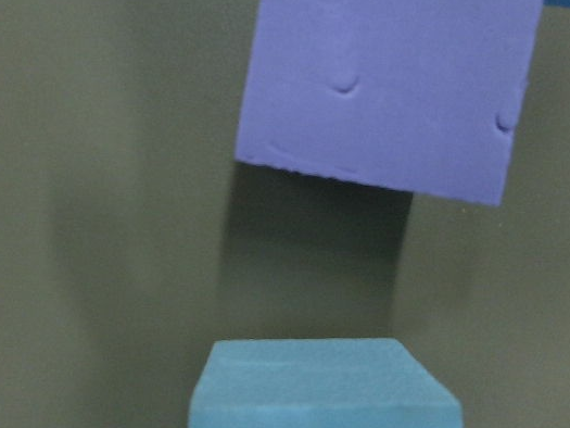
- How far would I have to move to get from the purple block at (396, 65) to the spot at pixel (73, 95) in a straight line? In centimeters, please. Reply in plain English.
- The distance separating the purple block at (396, 65) and the spot at pixel (73, 95) is roughly 10.9 cm.
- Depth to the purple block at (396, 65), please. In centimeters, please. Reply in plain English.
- The camera is separated from the purple block at (396, 65) by 10.9 cm.
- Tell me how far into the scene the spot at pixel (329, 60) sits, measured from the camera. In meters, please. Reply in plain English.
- The spot at pixel (329, 60) has a depth from the camera of 0.108 m.
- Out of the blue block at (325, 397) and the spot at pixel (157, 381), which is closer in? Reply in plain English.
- Looking at the blue block at (325, 397) and the spot at pixel (157, 381), what sits nearer the lens is the blue block at (325, 397).
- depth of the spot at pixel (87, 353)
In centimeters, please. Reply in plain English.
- The depth of the spot at pixel (87, 353) is 17.6 cm.
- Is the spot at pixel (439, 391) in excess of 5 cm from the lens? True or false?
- True.
